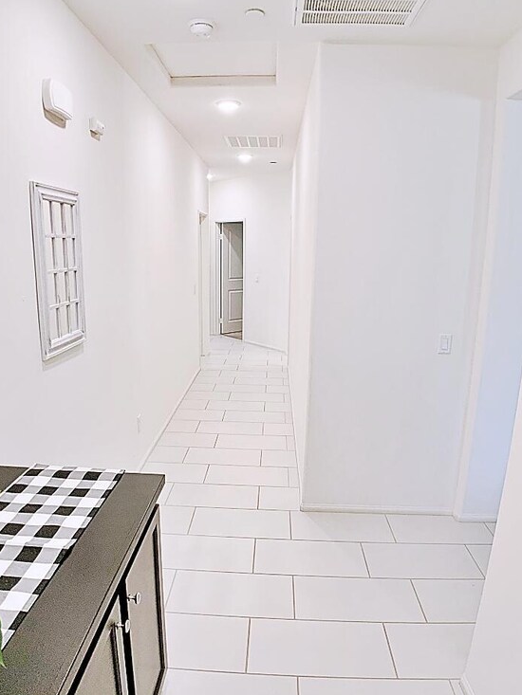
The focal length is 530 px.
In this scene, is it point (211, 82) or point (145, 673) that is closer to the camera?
point (145, 673)

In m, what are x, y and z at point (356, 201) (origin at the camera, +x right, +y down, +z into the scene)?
(0.51, -0.78, 2.84)

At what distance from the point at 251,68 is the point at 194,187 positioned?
2.75 meters

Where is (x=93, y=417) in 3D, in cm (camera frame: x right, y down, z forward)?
(-85, 36, 265)

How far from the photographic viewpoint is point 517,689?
1567 mm

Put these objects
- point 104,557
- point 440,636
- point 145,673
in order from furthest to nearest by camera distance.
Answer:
point 440,636, point 145,673, point 104,557

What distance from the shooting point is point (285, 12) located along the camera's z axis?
229 centimetres

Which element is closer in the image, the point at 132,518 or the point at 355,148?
the point at 132,518

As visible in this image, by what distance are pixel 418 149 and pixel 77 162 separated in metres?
1.72

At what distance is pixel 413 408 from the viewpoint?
3085mm

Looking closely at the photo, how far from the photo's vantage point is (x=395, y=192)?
2.82 m

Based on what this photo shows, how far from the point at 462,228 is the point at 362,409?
114cm

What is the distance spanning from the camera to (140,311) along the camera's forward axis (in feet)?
11.8

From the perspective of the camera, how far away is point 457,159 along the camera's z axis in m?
2.79

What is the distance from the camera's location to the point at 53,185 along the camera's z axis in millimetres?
2123

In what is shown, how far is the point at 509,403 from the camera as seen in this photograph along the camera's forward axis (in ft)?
9.76

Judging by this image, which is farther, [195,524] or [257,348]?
[257,348]

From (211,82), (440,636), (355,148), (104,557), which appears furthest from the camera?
(211,82)

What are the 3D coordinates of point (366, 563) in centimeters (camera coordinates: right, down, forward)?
(53, 110, 267)

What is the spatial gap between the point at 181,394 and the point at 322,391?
2588 millimetres

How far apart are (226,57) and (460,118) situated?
1359 millimetres

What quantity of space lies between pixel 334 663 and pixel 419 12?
2701 millimetres

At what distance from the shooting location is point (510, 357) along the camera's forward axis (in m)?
2.90
